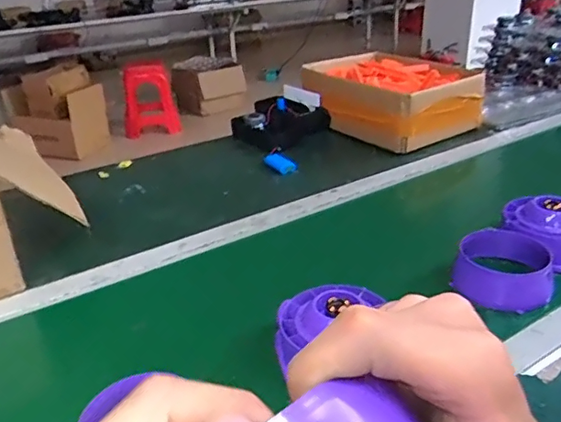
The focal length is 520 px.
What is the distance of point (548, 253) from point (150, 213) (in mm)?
647

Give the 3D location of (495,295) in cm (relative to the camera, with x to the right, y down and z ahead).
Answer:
(26.6, 10.5, 64.7)

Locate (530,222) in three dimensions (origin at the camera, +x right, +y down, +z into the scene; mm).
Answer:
(349, 16, 730)

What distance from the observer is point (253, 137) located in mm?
1236

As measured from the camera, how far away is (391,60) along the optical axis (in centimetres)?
122.7

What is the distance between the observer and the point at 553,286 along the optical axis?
65.6 centimetres

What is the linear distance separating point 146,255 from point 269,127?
0.506 meters

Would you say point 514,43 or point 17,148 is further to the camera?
point 514,43

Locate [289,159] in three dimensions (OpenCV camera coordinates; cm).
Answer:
(1.7, -10.3, 104.1)

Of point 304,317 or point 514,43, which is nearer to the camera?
point 304,317

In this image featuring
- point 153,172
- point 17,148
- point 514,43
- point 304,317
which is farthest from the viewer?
point 514,43

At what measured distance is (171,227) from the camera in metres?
0.939

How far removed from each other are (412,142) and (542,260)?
0.452 m

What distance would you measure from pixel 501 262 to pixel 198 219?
0.522 m

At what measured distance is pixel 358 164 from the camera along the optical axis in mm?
1116

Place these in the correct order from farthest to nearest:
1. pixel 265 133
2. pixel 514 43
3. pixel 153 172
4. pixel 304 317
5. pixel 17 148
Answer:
pixel 514 43 > pixel 265 133 > pixel 153 172 > pixel 17 148 > pixel 304 317

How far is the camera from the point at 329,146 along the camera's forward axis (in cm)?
115.5

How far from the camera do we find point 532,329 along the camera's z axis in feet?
1.947

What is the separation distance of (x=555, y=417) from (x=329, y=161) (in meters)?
0.728

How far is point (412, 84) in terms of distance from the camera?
1.124m

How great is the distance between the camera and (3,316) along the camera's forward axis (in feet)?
2.223

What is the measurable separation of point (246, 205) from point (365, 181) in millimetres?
230

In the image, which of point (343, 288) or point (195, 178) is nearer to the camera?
point (343, 288)
